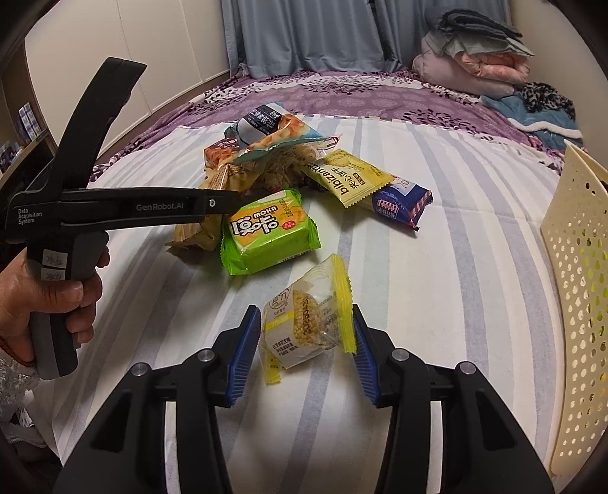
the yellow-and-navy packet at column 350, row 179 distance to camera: 18.4 cm
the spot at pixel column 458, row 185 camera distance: 21.2 cm
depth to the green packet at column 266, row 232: 16.4 cm
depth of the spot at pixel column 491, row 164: 24.6 cm
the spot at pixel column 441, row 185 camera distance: 21.4 cm
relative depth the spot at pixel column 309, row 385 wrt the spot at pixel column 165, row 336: -3.1 cm
